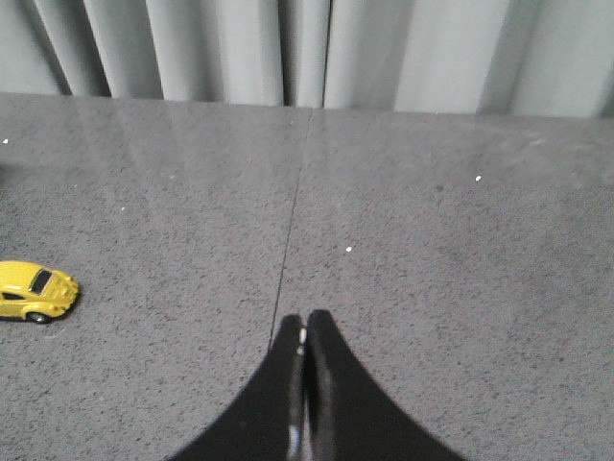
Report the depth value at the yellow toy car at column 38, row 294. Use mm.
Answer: The z-distance from the camera to the yellow toy car at column 38, row 294 is 405 mm.
